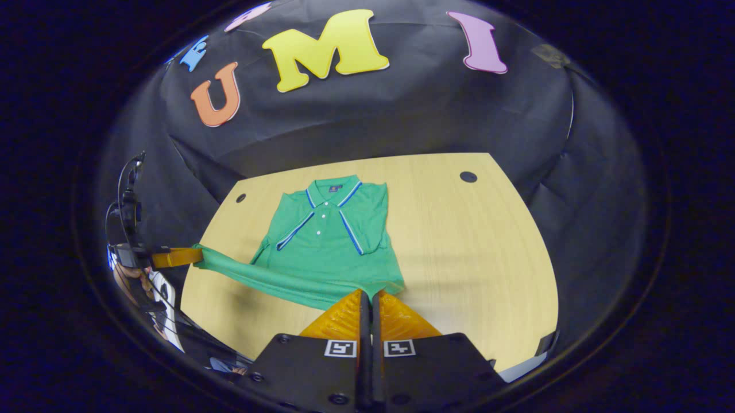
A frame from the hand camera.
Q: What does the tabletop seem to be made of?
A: It seems to be made of light-coloured wood or a wood-effect laminate.
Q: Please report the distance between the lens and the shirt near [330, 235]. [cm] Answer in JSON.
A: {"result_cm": 43.3}
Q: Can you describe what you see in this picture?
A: A green polo shirt with its sleeves folded inward lies on a light wooden table, with its lower edge held by my gripper and another gripper to the left, in front of a black backdrop with colourful letters on it.
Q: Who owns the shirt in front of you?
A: I can't tell who owns the shirt from a photo.
